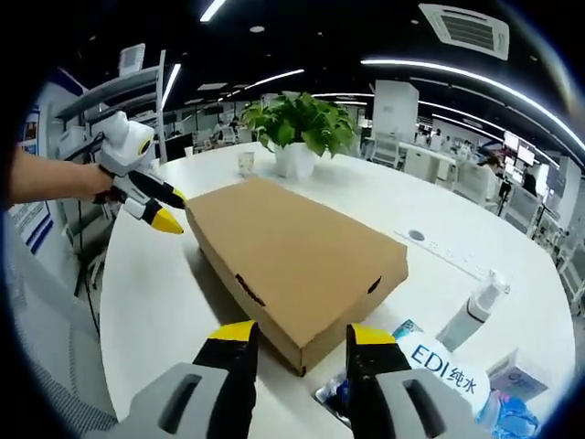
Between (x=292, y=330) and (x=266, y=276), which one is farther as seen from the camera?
(x=266, y=276)

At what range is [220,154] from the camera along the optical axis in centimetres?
117.6

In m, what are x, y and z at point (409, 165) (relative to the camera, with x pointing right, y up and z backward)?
(1.677, 1.075, -2.568)

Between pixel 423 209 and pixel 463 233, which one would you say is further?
pixel 423 209

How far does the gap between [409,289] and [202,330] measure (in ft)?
0.953

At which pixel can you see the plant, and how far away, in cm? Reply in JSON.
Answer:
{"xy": [297, 123], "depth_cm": 50.8}

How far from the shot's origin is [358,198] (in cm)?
52.1

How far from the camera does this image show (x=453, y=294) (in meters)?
0.232

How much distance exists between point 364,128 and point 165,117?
6.240 metres

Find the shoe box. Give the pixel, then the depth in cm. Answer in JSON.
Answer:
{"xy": [292, 251], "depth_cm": 17.0}

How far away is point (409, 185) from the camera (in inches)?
27.05

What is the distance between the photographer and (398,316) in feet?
0.697

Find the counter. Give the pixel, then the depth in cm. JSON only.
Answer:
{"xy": [146, 293], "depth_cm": 21.9}

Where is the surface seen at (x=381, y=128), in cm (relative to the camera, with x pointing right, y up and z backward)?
(219.6, 293.3, -444.6)

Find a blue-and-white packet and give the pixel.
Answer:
(452, 370)

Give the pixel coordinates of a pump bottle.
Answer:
(471, 311)

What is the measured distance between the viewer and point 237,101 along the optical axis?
522.9 cm

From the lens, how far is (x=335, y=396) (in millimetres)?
133

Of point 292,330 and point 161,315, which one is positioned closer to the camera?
point 292,330

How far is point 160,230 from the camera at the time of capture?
212 millimetres

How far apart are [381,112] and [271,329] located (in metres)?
5.818

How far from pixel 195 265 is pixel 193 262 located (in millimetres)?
11
